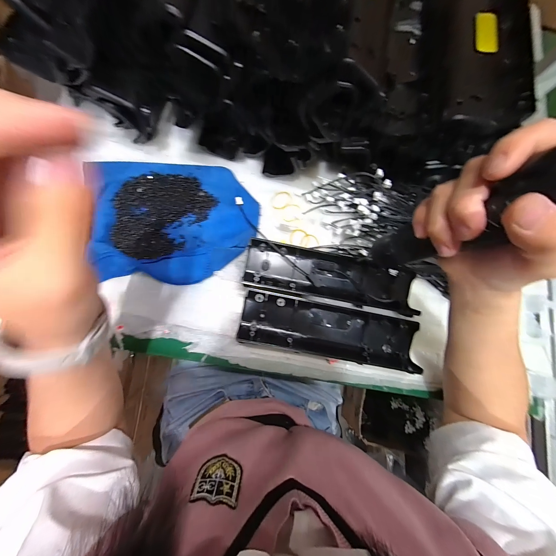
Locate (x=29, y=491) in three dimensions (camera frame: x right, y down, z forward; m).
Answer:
(-0.196, 0.168, 0.186)

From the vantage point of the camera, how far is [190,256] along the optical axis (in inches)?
13.02

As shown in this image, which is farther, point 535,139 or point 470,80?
point 470,80

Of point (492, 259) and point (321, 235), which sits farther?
point (321, 235)

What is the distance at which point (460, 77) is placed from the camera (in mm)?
274

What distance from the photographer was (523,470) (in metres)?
0.218

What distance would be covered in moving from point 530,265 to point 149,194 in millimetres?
398

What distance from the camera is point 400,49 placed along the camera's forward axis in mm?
308

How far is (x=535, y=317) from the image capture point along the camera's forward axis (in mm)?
376

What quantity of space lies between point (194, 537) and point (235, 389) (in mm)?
268

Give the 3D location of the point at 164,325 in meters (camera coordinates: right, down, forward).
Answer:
(-0.154, 0.064, 0.320)

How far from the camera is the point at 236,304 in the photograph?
330 mm

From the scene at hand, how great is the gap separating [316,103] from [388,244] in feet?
0.683

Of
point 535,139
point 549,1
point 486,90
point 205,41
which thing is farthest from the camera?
point 549,1

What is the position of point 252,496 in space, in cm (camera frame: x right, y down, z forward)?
(-2.3, 19.7, 21.2)

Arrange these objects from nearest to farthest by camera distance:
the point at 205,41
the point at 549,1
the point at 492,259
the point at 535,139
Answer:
the point at 535,139 < the point at 492,259 < the point at 205,41 < the point at 549,1

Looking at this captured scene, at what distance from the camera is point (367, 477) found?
0.793 ft

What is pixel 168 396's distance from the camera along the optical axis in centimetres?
49.0

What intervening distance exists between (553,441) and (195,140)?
2.284ft

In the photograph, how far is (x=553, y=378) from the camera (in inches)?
14.06

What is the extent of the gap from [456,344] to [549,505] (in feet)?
0.452

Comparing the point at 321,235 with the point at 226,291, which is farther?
the point at 321,235

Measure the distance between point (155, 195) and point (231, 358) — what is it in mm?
253
